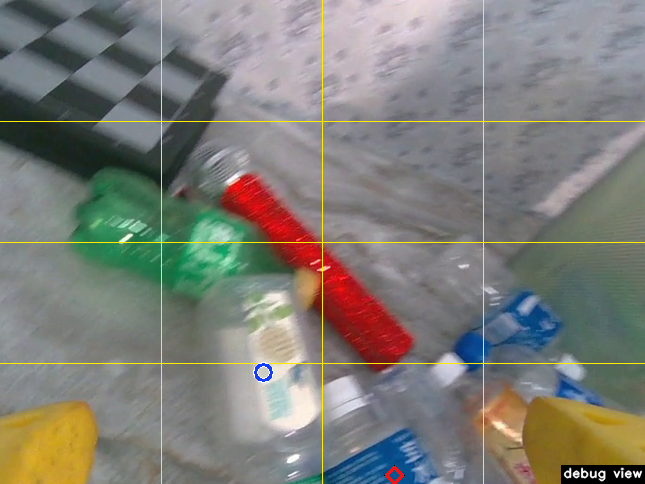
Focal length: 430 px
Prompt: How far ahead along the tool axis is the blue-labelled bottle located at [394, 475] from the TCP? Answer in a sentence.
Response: The axial distance from the jaws to the blue-labelled bottle located at [394, 475] is 0.081m.

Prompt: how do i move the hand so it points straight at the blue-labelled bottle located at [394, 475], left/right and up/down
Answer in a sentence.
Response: Lining the jaws up with the blue-labelled bottle located at [394, 475] requires a translation of 0.045m to the right and 0.120m down.

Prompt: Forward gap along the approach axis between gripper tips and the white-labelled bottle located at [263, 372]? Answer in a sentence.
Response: Measured along the approach axis, the fingertips are short of the white-labelled bottle located at [263, 372] by 0.107m.

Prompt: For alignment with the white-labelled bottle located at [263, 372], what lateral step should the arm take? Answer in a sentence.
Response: Relative to the jaws, the side-to-side position of the white-labelled bottle located at [263, 372] is 0.022m to the left.

